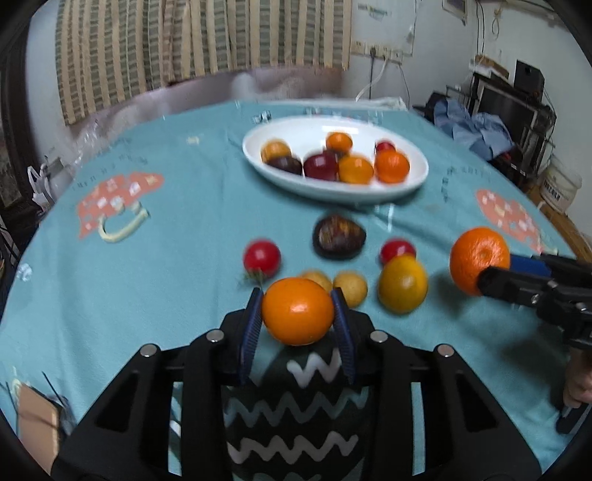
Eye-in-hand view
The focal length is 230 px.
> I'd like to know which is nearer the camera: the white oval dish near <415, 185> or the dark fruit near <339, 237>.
dark fruit
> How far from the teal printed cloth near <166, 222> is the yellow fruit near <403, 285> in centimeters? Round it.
22
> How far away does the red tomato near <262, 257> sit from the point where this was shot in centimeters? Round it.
16
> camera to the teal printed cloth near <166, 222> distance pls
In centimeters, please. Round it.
21
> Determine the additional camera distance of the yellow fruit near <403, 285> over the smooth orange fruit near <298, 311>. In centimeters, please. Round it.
4
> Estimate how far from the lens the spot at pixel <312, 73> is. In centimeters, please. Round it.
91
